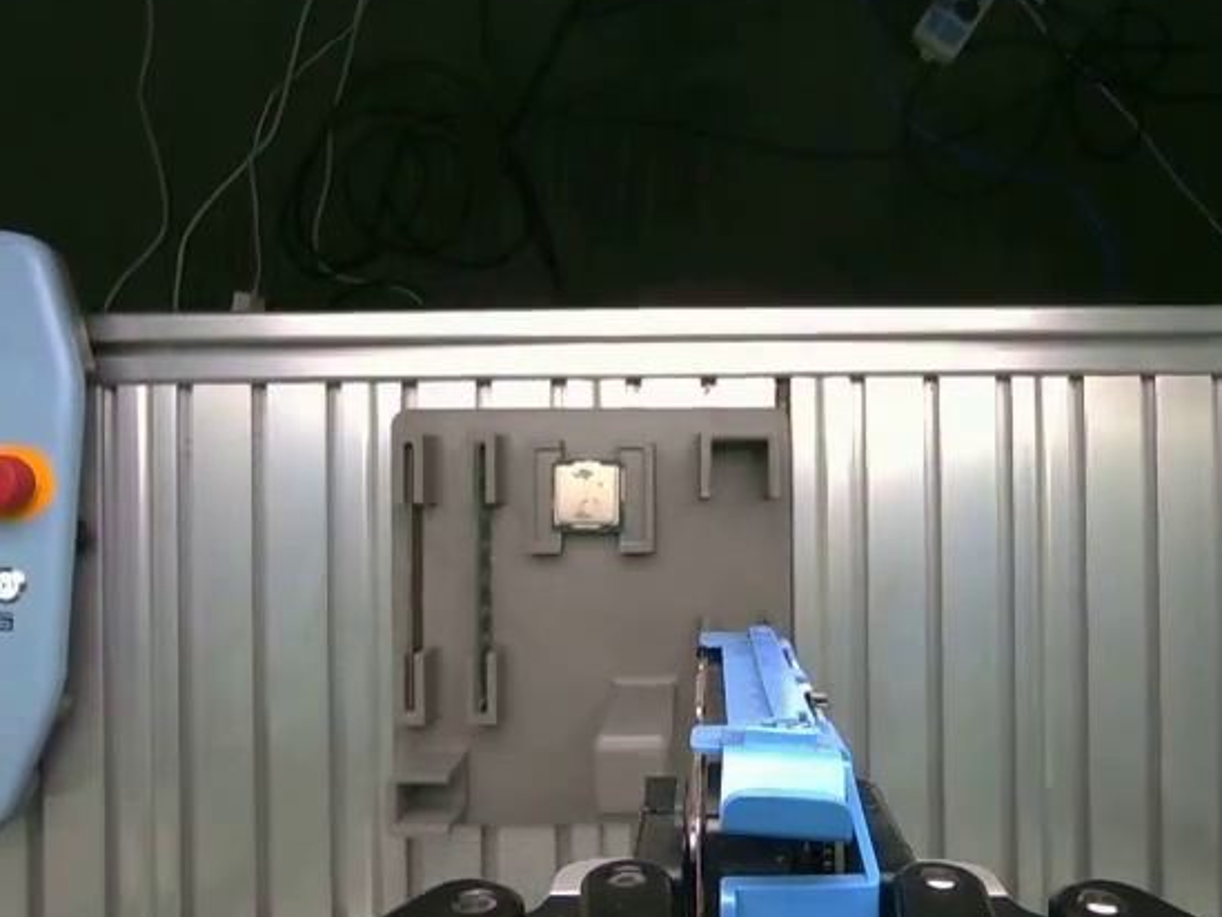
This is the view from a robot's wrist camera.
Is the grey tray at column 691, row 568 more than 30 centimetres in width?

No

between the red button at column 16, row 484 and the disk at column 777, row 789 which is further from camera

The farther one is the red button.

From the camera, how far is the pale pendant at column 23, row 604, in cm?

It's roughly 42.5 centimetres from the lens.

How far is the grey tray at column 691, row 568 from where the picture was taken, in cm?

I'd estimate 46.1 centimetres.

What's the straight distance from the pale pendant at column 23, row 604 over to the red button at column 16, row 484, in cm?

Straight line: 6.1 centimetres.

